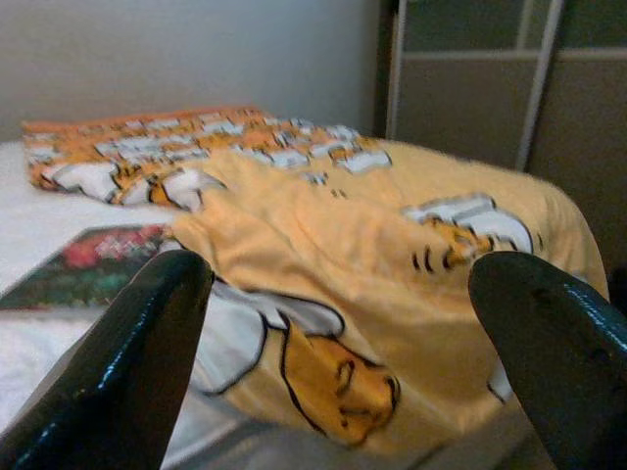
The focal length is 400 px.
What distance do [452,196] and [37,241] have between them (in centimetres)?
62.6

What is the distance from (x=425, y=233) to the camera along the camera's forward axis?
0.452 meters

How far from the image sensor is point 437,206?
24.12 inches

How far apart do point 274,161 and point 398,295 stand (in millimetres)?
518

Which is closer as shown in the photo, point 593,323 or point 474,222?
point 593,323

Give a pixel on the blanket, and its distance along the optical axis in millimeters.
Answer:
(373, 285), 423 millimeters

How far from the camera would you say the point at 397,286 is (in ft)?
1.419

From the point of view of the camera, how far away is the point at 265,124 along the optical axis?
120.1cm

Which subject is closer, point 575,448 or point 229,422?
point 575,448

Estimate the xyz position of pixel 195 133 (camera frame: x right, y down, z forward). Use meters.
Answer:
(-0.338, -0.283, 1.126)

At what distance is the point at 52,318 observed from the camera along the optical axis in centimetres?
40.0

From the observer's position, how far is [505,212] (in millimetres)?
596

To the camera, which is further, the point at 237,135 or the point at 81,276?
the point at 237,135

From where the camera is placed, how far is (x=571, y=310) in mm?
68

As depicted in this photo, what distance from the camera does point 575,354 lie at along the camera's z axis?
0.067 metres

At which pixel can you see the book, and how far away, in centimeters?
(88,264), 47.8 centimeters

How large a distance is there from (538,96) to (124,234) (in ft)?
4.124

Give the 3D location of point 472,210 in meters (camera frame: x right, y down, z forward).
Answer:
(0.241, -0.035, 0.601)

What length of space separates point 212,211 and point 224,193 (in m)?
0.068
